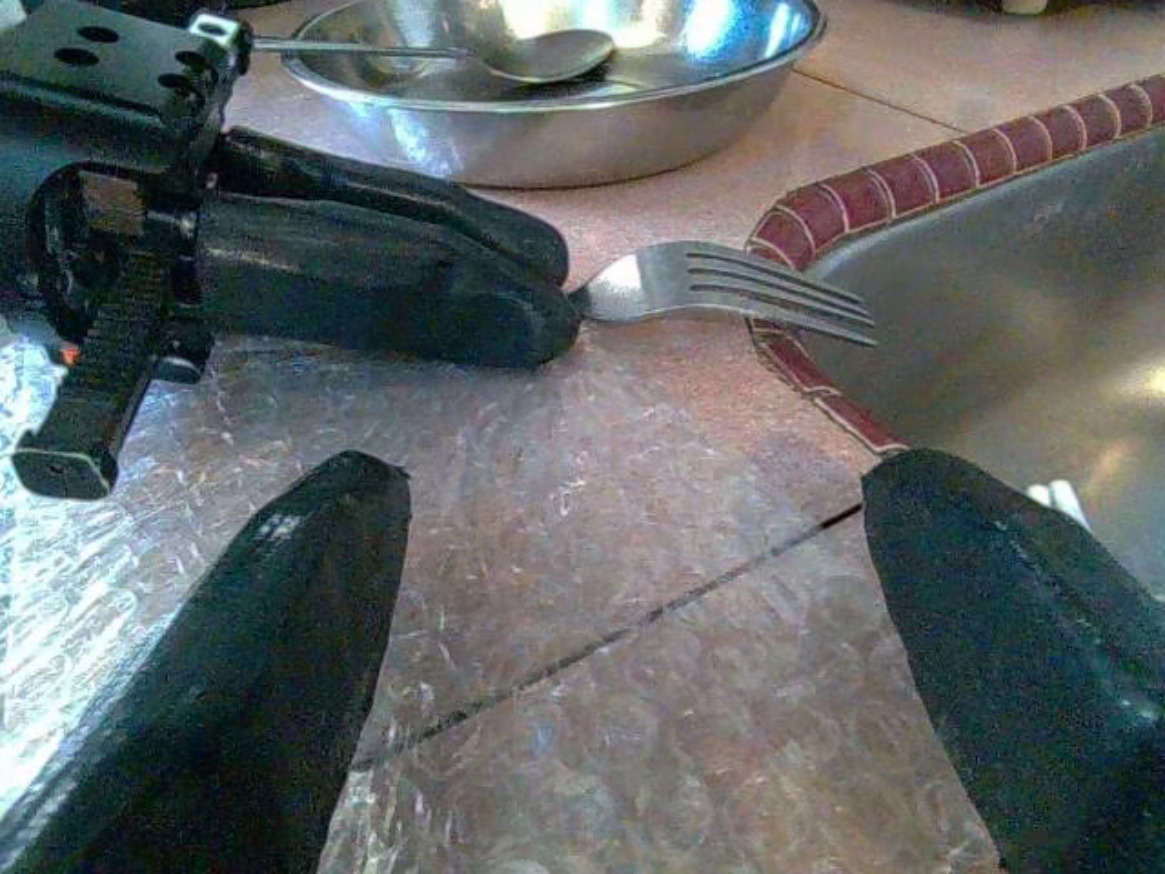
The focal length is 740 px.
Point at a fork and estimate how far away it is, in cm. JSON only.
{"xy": [668, 277], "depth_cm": 16.3}
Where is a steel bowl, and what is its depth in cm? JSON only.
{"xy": [443, 117], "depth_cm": 18.7}
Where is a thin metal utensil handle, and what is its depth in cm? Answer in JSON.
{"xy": [288, 46], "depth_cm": 22.1}
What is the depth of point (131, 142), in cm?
11.0
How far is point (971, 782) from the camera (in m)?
0.078
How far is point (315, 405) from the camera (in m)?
0.143
